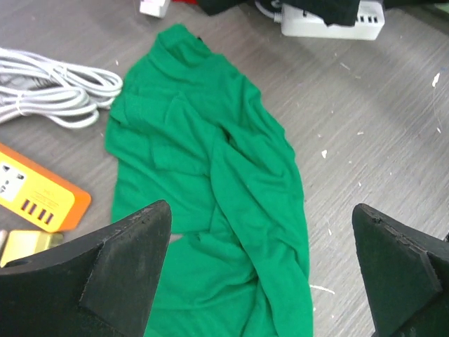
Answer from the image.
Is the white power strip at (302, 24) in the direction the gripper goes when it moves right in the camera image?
yes
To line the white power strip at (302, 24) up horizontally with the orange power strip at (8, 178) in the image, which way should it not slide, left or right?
right
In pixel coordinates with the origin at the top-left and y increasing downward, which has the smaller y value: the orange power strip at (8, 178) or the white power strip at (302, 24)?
the white power strip
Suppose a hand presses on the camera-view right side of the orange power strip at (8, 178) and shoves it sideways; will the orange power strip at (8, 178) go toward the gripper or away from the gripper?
away from the gripper
